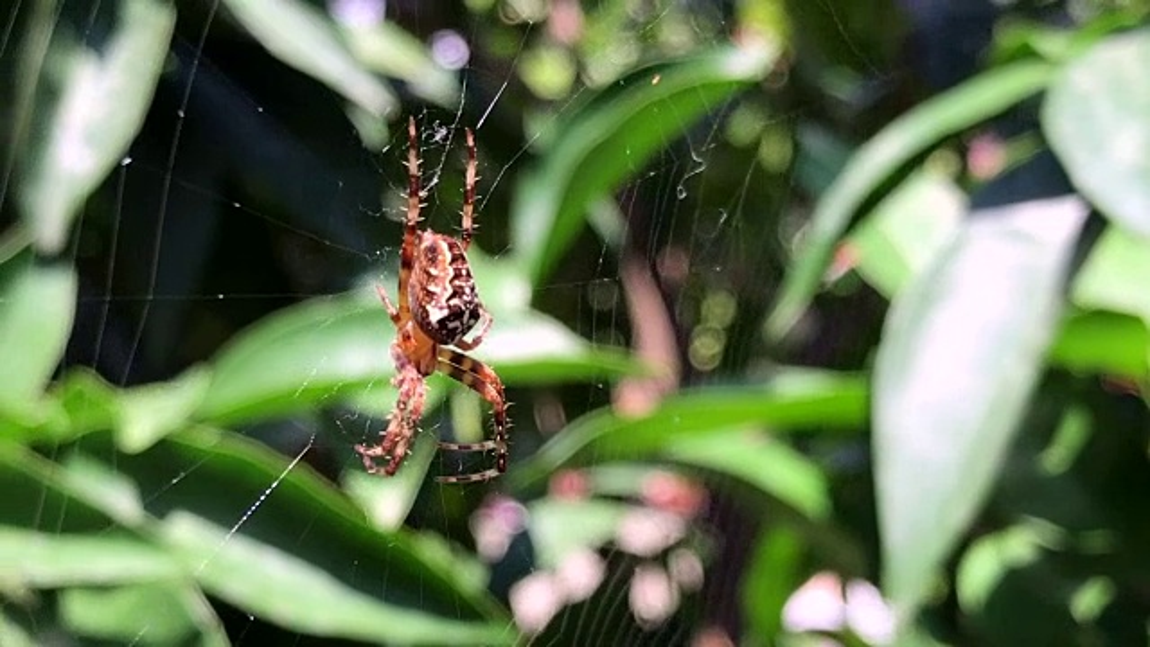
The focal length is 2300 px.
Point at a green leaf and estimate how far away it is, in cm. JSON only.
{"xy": [363, 358], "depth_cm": 23.4}
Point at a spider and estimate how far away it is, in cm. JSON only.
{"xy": [435, 329], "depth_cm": 23.5}
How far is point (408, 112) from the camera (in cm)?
23.9
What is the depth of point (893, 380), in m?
0.227
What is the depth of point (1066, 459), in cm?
27.8
